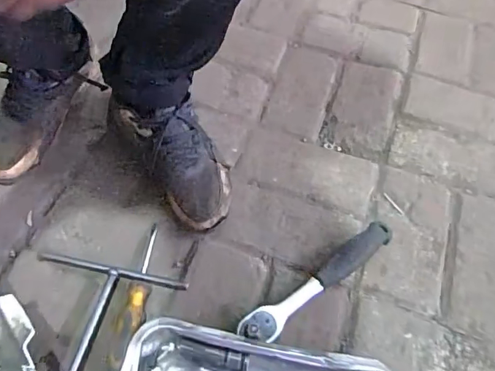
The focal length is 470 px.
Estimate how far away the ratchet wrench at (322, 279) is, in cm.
59.2
